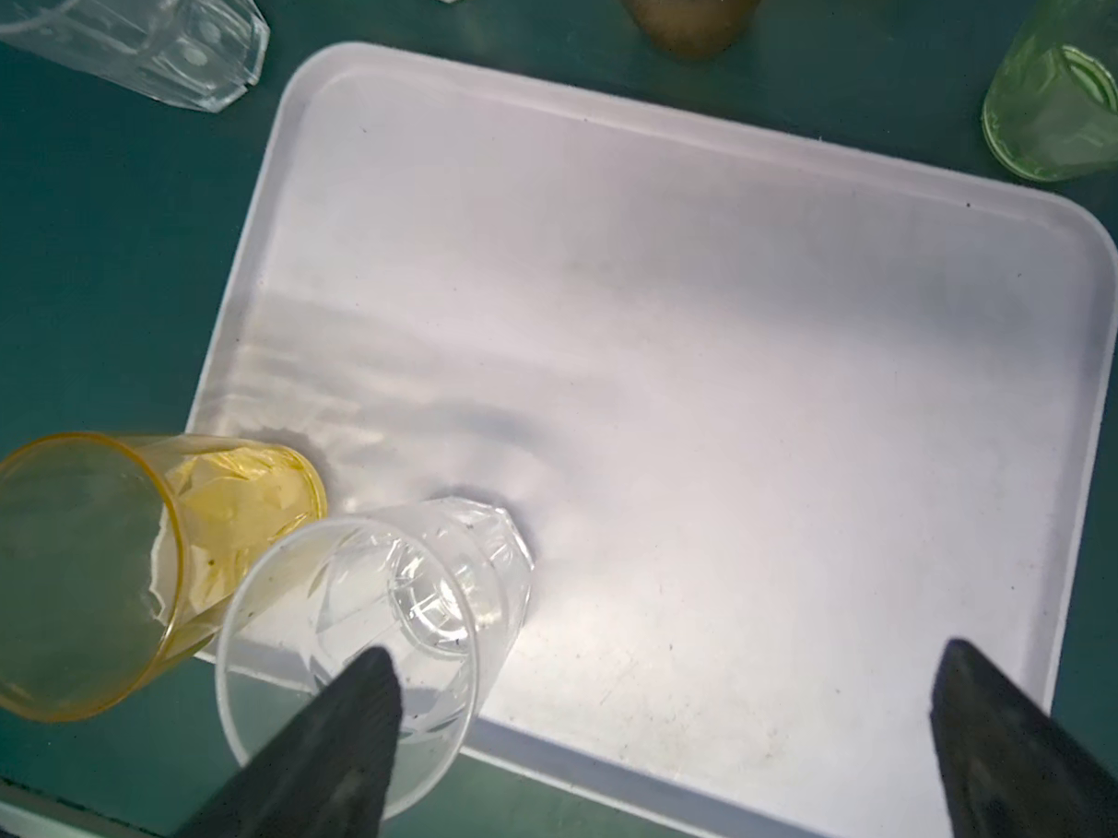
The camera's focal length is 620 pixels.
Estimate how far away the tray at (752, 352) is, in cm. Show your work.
Real span ≈ 39.2 cm
Opposite edges: (212, 337), (1071, 577)
Apparent span = √((1071 − 212)² + (577 − 337)²) = 892 px
Distance from the camera = focal length × real span ÷ apparent span = 620 × 39.2 ÷ 892 = 27.2 cm
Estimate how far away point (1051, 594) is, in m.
0.257
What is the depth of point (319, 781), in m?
0.075
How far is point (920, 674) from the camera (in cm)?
26.1
